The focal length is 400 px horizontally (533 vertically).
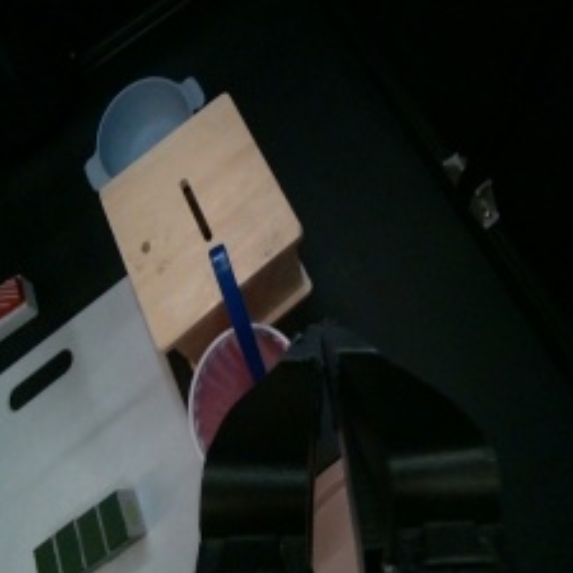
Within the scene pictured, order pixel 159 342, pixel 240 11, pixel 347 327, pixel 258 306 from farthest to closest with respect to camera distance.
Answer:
pixel 240 11
pixel 347 327
pixel 258 306
pixel 159 342

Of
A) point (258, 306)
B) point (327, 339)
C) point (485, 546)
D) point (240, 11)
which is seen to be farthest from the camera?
point (240, 11)

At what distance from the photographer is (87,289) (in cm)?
49.4

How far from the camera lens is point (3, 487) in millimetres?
446

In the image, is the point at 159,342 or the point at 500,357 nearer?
the point at 159,342

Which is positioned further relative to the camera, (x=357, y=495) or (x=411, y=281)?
(x=411, y=281)

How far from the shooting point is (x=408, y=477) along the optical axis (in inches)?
2.74

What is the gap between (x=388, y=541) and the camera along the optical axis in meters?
0.08

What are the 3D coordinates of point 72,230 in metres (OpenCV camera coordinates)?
(-0.273, -0.053, 0.518)

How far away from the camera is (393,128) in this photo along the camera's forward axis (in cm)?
48.5

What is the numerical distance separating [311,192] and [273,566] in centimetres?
43.2

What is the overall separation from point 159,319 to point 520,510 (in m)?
0.36

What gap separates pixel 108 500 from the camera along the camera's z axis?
39.4 centimetres

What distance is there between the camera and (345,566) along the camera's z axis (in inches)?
14.51

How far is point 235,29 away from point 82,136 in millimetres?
236

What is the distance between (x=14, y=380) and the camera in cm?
47.8

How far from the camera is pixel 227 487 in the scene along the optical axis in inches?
2.77

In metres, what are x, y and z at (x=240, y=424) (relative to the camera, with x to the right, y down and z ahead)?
(-0.010, 0.022, 0.084)

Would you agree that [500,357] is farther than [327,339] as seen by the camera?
Yes

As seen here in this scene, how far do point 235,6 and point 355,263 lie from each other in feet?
1.11

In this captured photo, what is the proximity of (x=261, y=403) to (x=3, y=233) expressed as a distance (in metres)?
0.58

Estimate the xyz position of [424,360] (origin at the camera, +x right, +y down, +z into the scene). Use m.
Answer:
(0.145, 0.058, 0.412)

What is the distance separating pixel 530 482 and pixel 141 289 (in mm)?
387
